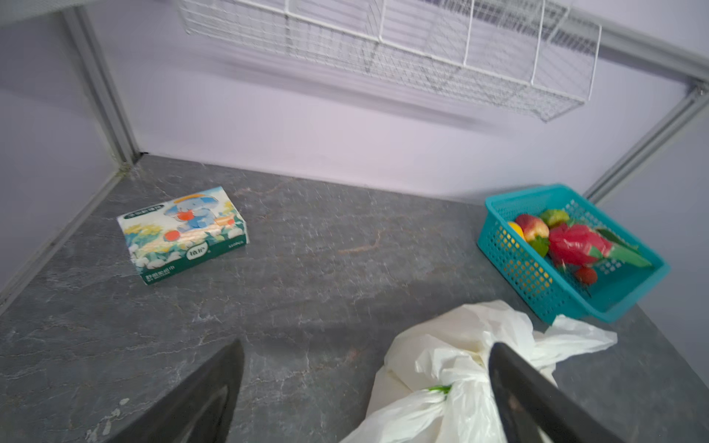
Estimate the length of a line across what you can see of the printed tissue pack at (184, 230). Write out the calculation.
Physical span ≈ 9.8 cm
Endpoints: (174, 199), (196, 264)
Span in the image = √((196 - 174)² + (264 - 199)²) = 69 px
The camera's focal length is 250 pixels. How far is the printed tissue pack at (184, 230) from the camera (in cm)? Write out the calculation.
Depth = focal length × physical span / span in the image = 250 × 9.8 / 69 = 35.5 cm
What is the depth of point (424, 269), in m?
0.49
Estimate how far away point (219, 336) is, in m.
0.33
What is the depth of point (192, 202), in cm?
38.5
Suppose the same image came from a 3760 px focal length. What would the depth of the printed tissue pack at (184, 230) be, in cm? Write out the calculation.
Depth = focal length × physical span / span in the image = 3760 × 9.8 / 69 = 534.0 cm
